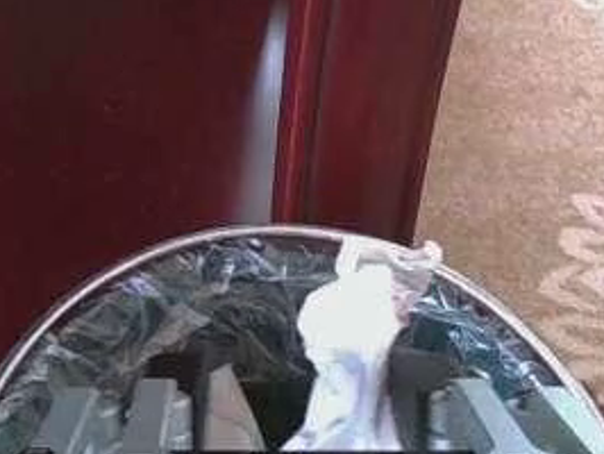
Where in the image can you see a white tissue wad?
(353, 325)

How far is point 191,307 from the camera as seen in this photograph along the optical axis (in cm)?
35.3

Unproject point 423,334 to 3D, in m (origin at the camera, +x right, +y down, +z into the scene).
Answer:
(0.050, 0.044, 0.372)

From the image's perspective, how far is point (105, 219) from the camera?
1.947 ft

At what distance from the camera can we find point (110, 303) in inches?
12.99

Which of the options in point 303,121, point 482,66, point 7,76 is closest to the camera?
point 303,121

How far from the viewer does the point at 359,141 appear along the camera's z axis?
0.42m

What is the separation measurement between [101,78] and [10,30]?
0.295 ft

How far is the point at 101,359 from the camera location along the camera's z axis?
334mm

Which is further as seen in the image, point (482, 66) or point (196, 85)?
point (482, 66)

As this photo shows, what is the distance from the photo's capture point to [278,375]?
402 millimetres

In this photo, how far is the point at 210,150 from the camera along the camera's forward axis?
0.64 m

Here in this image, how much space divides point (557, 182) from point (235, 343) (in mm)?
477

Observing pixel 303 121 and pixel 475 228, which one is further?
pixel 475 228

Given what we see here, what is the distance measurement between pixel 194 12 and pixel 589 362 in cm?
41.5

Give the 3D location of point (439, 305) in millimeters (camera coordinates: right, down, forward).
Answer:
(54, 31, 359)

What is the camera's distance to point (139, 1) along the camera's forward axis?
2.403ft

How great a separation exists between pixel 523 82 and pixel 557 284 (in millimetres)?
236
